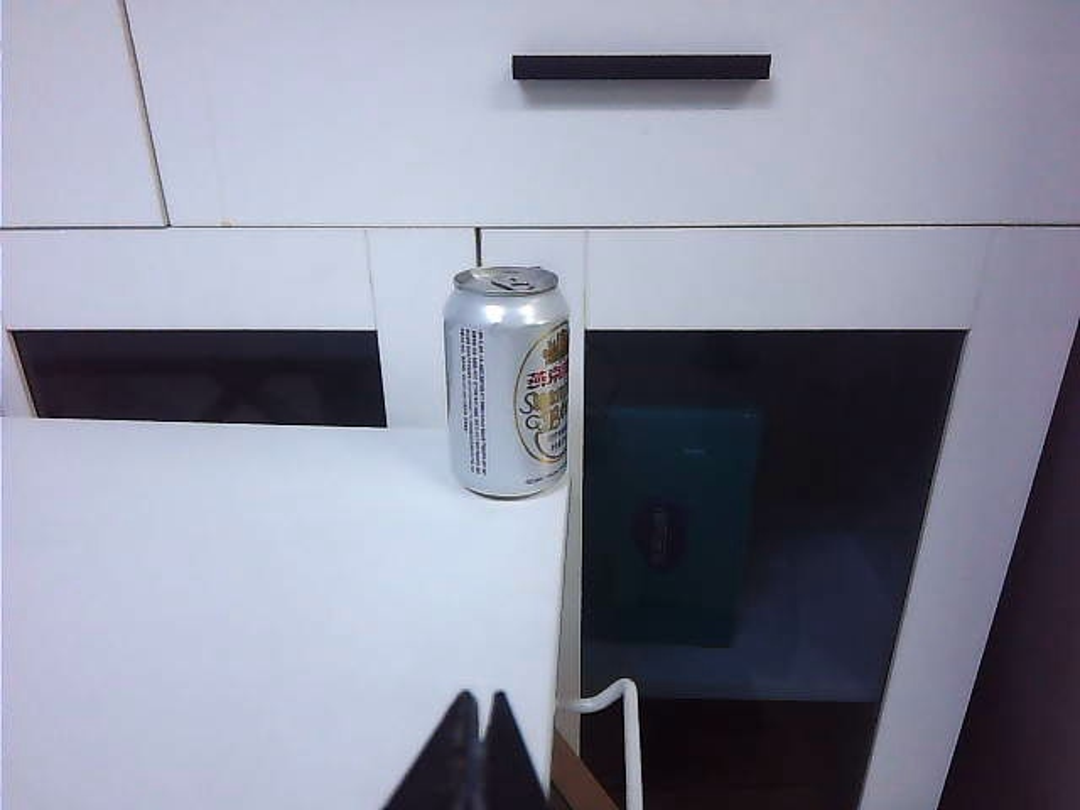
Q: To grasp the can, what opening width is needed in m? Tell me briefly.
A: 0.061 m or so.
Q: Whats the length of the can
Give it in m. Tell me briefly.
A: I'd say 0.120 m.
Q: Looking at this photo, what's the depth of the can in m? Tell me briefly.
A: 0.367 m or so.
